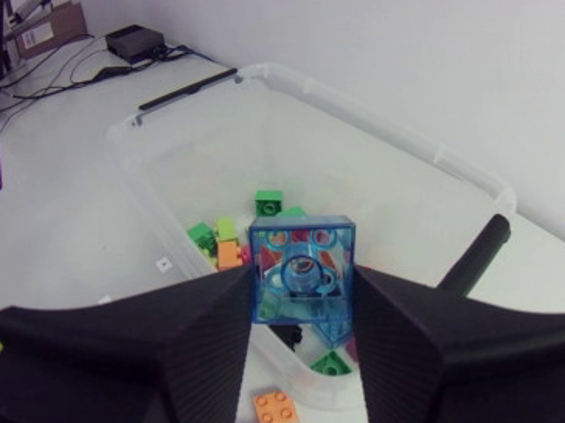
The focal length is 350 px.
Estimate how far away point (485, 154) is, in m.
0.451
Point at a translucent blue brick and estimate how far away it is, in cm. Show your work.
Location: (301, 245)
Opposite edges: (301, 217), (301, 321)
Apparent size = 321 − 217 = 104 px
Actual size ≈ 3.2 cm
Distance from the camera = focal length × actual size / apparent size = 350 × 3.2 / 104 = 10.8 cm
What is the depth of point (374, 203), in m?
0.312
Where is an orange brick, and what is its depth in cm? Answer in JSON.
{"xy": [270, 405], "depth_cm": 24.5}
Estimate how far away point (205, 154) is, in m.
0.351
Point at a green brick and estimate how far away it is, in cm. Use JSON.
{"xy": [267, 197], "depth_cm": 40.8}
